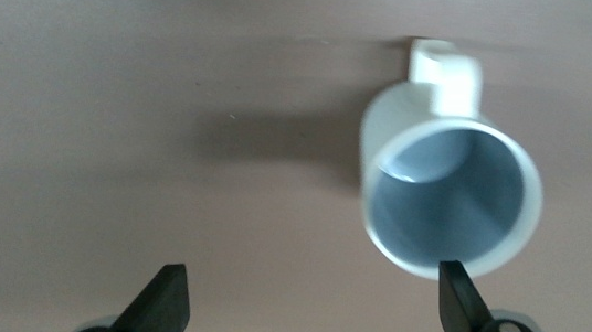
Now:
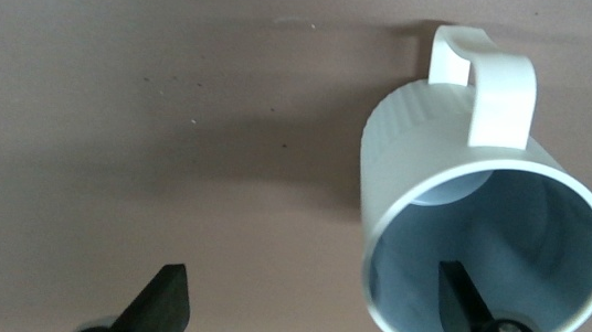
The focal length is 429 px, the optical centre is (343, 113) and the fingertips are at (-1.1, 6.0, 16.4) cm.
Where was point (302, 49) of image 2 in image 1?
[314, 59]
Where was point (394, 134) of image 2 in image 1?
[386, 115]
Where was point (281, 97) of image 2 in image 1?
[300, 96]
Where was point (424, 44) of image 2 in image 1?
[407, 53]
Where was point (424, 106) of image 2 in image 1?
[406, 96]
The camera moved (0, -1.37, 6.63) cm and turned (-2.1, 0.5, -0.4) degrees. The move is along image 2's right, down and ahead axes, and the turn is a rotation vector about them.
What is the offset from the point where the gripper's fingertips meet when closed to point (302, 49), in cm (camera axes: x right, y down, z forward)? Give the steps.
In image 1: (314, 59)
Lens distortion: small
Without the rotation = (314, 59) rotated by (2.1, -0.5, 0.4) degrees = (311, 43)
Disparity in x = 311 - 302 = 9 px, too small to triangulate
Estimated depth ≈ 21.2 cm
Right of the camera = (x - centre x) × depth / focal length = (302 - 343) × 21.2 / 429 = -2.0 cm
Down from the camera = (y - centre y) × depth / focal length = (49 - 113) × 21.2 / 429 = -3.2 cm
From the fingertips = (right, down, depth) - fingertips = (-2.0, -3.2, 21.2) - (-1.1, 6.0, 16.4) = (-0.9, -9.2, 4.8) cm
Would closing now pinch that exact spot? no
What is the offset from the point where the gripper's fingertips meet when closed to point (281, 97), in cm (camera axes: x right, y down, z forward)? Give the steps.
In image 1: (300, 96)
Lens distortion: small
Without the rotation = (300, 96) rotated by (2.1, -0.5, 0.4) degrees = (296, 80)
Disparity in y = 80 - 97 = -17 px
Pixels from centre = 80 - 113 = -33 px
Depth = (focal length × move down - pixels from centre × move ahead) / disparity = (429 × (-1.37) - (-33) × 6.63) / (-17) = (-587.73 - (-218.79)) / (-17) = -368.94 / (-17) = 21.7 cm
Right of the camera = (x - centre x) × depth / focal length = (281 - 343) × 21.7 / 429 = -3.1 cm
Down from the camera = (y - centre y) × depth / focal length = (97 - 113) × 21.7 / 429 = -0.8 cm
From the fingertips = (right, down, depth) - fingertips = (-3.1, -0.8, 21.7) - (-1.1, 6.0, 16.4) = (-2.0, -6.8, 5.3) cm
Would closing now pinch that exact spot? no
